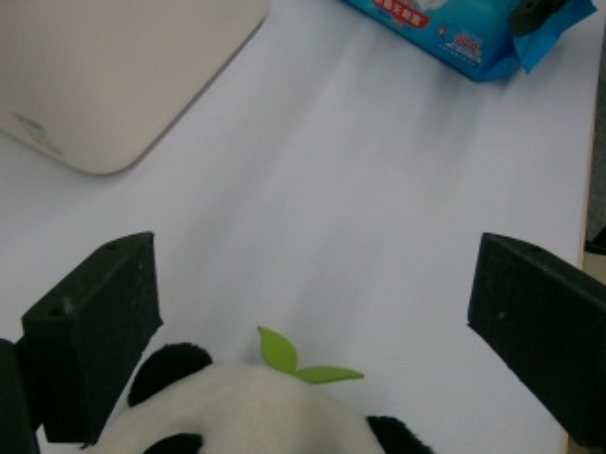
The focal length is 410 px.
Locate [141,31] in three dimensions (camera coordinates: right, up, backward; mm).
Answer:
(-97, 117, -239)

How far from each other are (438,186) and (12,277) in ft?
0.987

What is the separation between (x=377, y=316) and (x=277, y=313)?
0.063 m

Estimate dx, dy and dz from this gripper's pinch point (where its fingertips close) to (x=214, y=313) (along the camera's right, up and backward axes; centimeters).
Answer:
(-5.8, -4.7, -14.1)

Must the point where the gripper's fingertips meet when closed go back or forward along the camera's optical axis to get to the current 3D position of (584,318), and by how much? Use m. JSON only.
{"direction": "back", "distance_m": 0.041}

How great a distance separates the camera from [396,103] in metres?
0.343

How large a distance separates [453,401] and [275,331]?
0.359ft

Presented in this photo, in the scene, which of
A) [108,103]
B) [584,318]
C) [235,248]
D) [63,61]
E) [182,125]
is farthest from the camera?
[182,125]

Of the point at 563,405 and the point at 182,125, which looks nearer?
the point at 563,405

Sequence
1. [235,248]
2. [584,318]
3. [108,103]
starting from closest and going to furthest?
[584,318], [108,103], [235,248]

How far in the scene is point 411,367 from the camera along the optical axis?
246 millimetres

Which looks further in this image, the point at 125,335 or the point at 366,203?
the point at 366,203

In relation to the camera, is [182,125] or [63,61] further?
[182,125]

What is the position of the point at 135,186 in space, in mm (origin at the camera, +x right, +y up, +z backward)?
(-123, 30, -295)

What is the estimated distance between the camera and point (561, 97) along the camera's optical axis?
0.351 metres

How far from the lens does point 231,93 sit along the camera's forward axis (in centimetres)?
34.0

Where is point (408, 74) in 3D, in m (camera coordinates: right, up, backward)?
(0.090, 0.131, -0.358)

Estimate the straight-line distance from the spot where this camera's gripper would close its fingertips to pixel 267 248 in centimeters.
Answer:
16.6

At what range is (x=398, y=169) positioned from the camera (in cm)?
31.2

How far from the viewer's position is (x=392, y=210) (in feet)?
0.970

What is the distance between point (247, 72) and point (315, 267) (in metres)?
0.187

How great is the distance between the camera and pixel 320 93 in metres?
0.344

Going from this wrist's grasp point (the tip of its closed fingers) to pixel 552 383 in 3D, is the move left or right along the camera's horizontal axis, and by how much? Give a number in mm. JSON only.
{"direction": "right", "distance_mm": 44}

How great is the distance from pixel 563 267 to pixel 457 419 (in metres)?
0.186

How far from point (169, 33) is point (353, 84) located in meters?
0.156

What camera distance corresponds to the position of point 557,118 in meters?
0.341

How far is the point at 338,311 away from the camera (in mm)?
260
